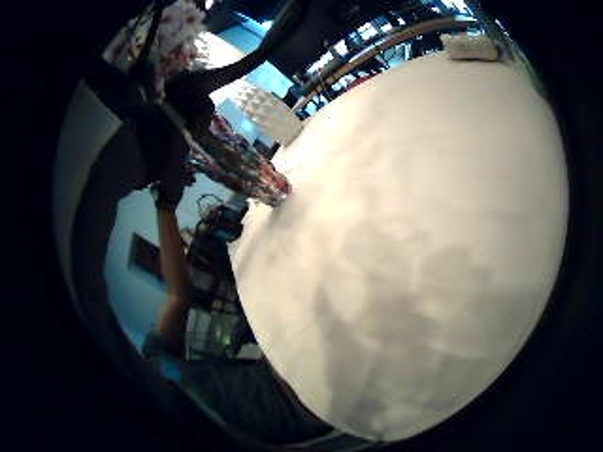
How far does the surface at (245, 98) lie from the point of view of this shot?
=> 19.2 in
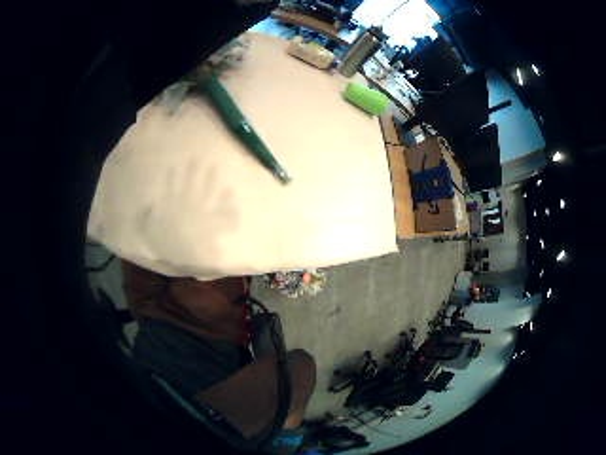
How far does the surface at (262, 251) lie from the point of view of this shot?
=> 9.2 in
